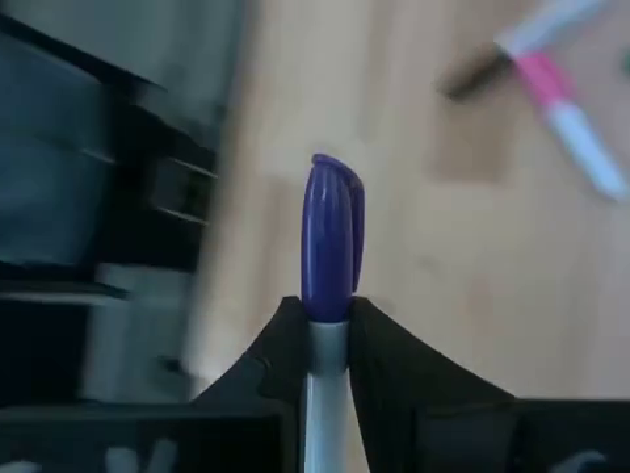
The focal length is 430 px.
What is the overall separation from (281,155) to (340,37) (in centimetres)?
9.7

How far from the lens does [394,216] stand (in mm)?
270

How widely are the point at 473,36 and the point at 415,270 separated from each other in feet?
0.465

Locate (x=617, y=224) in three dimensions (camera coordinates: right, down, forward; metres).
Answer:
(0.137, -0.006, 0.203)

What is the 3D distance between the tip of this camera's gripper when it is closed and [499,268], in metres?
0.152

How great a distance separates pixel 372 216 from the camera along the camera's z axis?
0.917ft

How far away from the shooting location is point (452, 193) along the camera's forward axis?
0.822 ft

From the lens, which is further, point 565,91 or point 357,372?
point 565,91

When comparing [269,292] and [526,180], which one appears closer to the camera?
[526,180]

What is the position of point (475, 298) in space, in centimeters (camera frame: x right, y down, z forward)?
(8.6, 3.3, 23.4)

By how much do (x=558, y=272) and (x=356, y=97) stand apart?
0.169 m

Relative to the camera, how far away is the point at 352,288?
3.85 inches

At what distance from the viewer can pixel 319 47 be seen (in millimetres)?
328

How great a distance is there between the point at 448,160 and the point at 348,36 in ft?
0.422

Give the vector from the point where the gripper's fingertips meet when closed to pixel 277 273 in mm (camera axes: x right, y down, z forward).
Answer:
(-31, 9, 210)

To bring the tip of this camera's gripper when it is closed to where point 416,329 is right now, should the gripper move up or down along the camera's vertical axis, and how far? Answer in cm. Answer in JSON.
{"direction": "down", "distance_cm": 3.4}

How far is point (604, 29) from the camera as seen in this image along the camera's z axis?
21.7cm

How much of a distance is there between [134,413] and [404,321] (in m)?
0.234

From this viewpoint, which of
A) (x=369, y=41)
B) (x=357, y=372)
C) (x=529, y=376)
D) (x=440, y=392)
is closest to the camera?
(x=440, y=392)

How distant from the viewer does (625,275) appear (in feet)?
0.650

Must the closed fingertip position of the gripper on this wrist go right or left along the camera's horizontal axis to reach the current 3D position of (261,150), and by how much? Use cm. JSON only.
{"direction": "left", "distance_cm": 4.7}

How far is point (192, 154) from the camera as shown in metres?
0.368

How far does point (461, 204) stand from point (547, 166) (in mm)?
46

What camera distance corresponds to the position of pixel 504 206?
9.16 inches

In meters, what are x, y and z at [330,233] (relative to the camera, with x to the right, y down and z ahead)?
(0.003, -0.001, 0.093)

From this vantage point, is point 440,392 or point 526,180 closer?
point 440,392

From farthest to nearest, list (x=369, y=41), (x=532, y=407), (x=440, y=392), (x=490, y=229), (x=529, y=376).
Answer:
(x=369, y=41)
(x=490, y=229)
(x=529, y=376)
(x=440, y=392)
(x=532, y=407)
